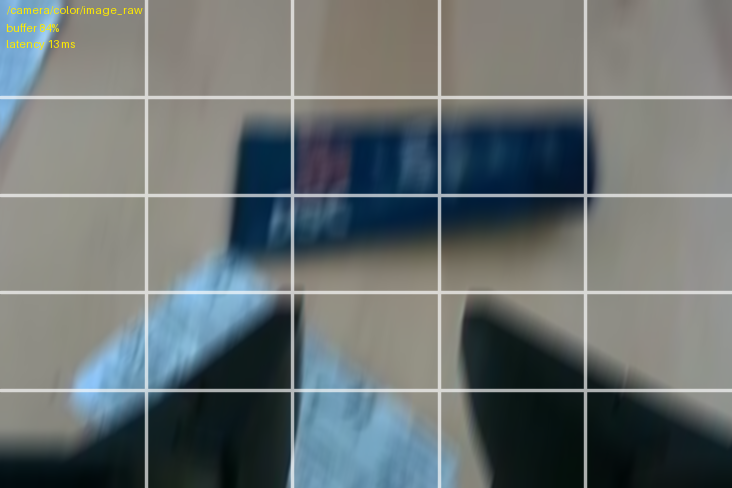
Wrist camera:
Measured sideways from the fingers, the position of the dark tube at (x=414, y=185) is 0.6 inches right.
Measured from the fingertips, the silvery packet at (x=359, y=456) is 2.3 inches away.
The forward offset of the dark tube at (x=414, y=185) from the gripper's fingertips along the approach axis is 2.6 inches.
